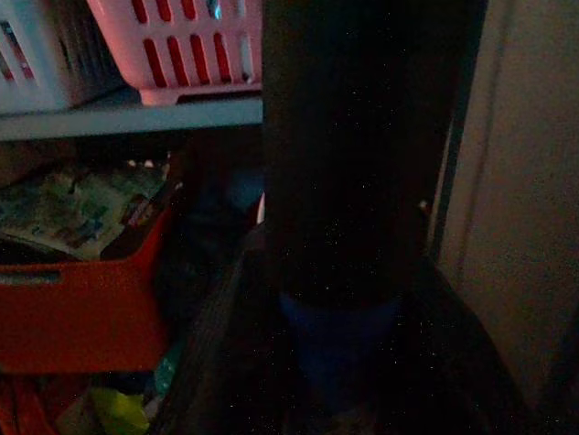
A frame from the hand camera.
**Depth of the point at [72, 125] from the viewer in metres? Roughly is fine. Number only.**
0.34

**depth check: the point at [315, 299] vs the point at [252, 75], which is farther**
point at [252, 75]

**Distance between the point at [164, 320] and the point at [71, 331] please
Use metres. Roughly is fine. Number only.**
0.11

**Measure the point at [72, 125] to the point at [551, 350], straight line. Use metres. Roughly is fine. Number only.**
0.43

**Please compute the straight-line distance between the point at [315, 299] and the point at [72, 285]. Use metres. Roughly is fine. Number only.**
0.43

